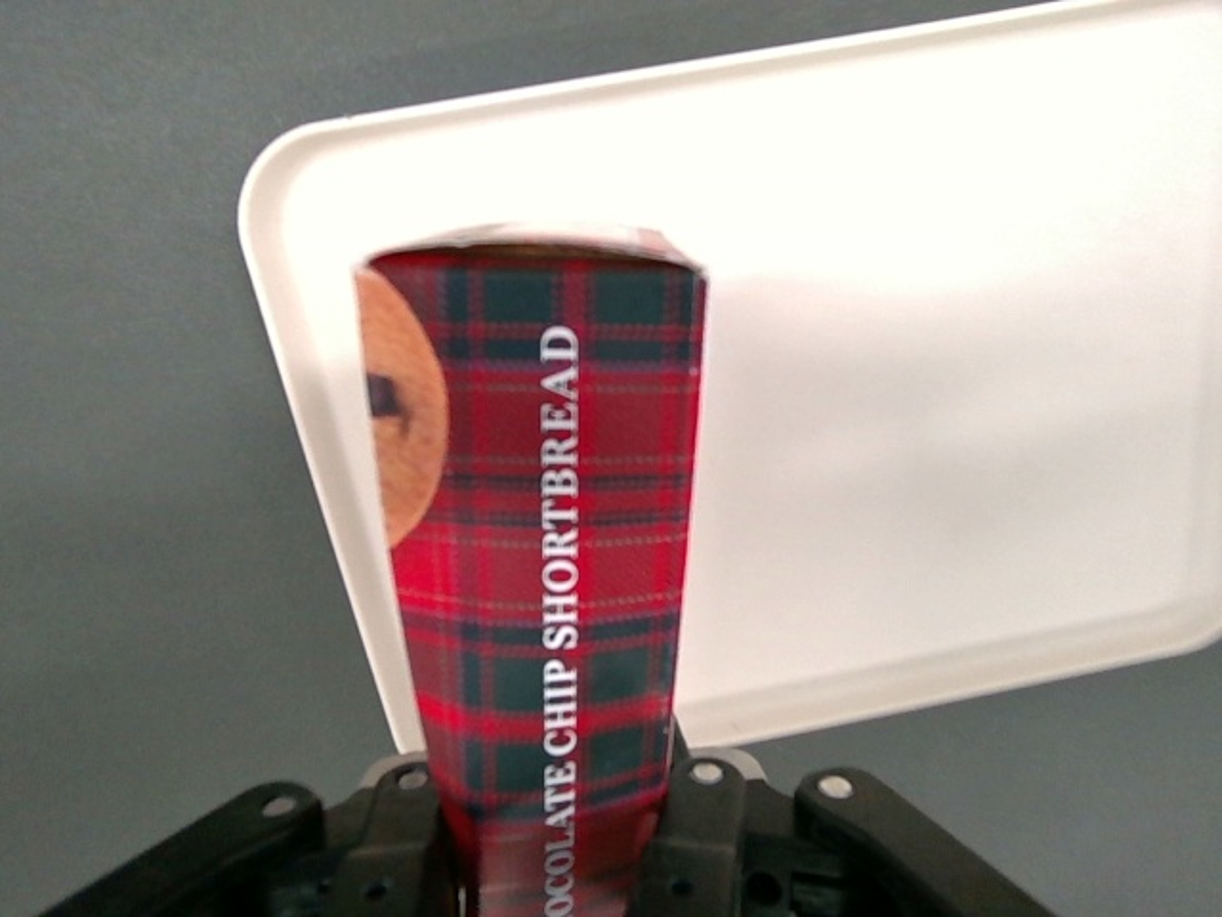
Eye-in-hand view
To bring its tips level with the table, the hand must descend 0.144 m.
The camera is 0.286 m above the table.
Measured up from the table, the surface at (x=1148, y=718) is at 0.000 m.
